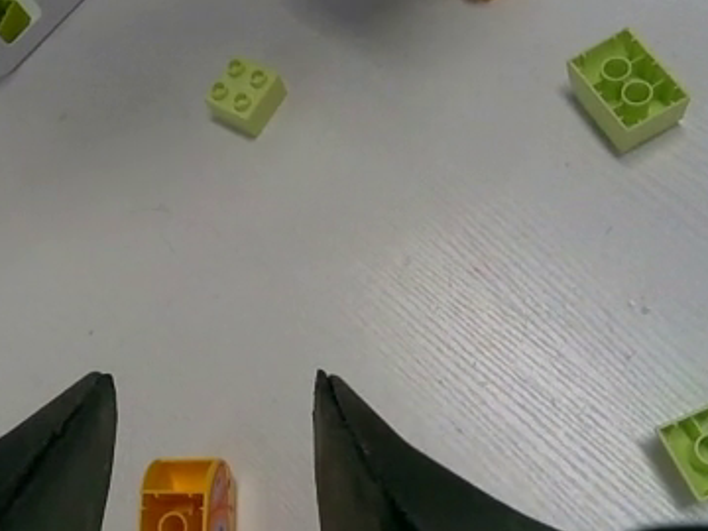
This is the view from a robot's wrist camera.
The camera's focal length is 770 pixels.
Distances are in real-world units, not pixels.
Straight-line distance, pixel (x=577, y=264) to pixel (x=65, y=215)?
Answer:
Straight line: 11.0 inches.
Let me know the depth of pixel (x=46, y=417).
Answer:
Close to 4.3 inches.
How far from the camera would you say pixel (x=150, y=421) is?
Answer:
About 15.0 inches from the camera.
Straight-line distance, pixel (x=443, y=223) to pixel (x=10, y=305)?
Answer:
~9.6 inches
Pixel (x=10, y=305) — depth?
Answer:
Its depth is about 16.5 inches.
